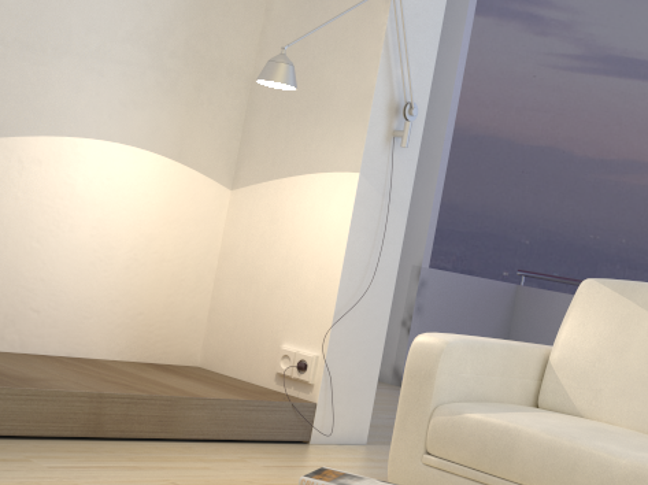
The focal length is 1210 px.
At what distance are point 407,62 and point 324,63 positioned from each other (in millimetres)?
383

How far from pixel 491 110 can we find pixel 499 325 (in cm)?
321

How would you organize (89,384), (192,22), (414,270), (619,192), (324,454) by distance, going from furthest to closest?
(619,192), (414,270), (192,22), (324,454), (89,384)

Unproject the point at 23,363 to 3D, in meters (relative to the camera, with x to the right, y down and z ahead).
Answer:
(-1.08, 0.43, 4.33)

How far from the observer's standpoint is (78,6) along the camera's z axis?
458cm

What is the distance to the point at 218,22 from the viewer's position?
201 inches

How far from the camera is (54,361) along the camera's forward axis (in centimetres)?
456

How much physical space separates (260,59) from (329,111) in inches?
19.7

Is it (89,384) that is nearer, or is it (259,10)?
(89,384)

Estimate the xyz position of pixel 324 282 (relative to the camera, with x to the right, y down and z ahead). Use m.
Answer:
(0.00, 0.16, 4.88)

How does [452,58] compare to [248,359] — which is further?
[452,58]

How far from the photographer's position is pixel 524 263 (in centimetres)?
1114

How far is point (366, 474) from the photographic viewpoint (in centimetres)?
439

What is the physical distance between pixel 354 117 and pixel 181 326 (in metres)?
1.17

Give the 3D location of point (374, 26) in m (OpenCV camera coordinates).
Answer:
(0.20, -0.87, 4.87)

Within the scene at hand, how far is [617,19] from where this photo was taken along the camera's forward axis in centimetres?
1114

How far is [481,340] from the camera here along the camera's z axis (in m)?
3.94

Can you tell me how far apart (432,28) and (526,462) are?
85.0 inches

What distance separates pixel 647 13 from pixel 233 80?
692 cm

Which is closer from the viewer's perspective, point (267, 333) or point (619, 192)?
point (267, 333)

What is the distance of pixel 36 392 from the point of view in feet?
12.5

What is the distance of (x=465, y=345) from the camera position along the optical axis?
12.7ft

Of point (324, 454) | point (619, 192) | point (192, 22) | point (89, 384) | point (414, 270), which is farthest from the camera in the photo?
point (619, 192)
